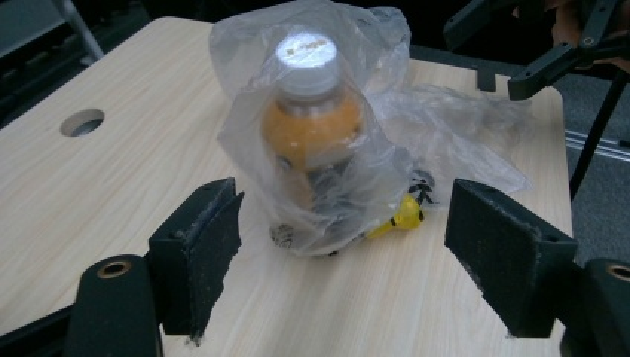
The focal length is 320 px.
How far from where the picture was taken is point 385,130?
12.69 inches

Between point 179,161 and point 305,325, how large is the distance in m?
0.209

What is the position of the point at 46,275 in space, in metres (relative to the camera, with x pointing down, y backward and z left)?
(0.080, -0.264, 0.222)

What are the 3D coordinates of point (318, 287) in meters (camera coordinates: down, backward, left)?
(0.084, -0.249, -0.003)

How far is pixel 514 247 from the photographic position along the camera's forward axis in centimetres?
7.2

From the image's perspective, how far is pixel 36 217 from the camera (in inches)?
11.81

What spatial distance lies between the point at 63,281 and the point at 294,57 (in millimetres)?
265

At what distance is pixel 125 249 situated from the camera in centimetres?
27.6

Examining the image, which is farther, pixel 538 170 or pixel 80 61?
pixel 80 61

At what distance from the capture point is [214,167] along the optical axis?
1.075ft

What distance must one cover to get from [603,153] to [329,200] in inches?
51.47

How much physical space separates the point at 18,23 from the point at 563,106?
2.158 meters

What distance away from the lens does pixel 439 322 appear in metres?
0.230

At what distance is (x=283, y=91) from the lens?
0.517ft

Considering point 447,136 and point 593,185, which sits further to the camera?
point 593,185

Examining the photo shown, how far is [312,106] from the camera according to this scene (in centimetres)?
16.2

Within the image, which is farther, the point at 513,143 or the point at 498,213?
the point at 513,143

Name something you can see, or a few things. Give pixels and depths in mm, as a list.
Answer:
- bottle (312, 127): 165 mm
- plastic bag (416, 127): 320 mm
